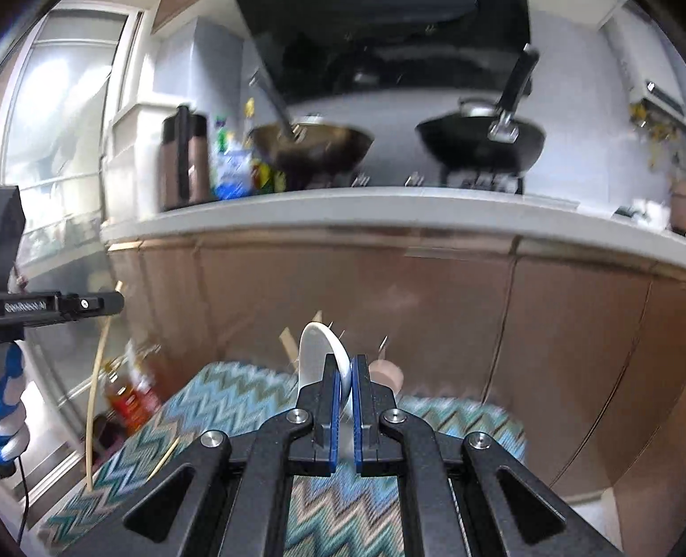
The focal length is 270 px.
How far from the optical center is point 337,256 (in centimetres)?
40.6

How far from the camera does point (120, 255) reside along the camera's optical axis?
2.138ft

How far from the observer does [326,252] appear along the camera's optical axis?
1.346ft

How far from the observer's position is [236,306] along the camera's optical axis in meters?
0.513

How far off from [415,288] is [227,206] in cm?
34.0

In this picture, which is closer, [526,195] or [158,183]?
[158,183]

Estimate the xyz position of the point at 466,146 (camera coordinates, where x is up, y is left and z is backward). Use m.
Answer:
(0.276, -0.252, -0.478)

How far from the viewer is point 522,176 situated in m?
0.530

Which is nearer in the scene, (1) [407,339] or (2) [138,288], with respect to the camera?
(1) [407,339]

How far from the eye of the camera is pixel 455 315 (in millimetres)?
373

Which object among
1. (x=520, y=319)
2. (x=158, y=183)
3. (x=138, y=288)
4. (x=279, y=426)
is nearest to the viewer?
(x=279, y=426)

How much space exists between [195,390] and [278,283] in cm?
27.7

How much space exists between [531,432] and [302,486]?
1.441 feet

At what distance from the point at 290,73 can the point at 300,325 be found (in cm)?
86.7

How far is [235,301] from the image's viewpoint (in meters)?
0.511

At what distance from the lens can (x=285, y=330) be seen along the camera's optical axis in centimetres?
48.7

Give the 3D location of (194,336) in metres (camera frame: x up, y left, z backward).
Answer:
(-0.140, 0.372, -0.604)
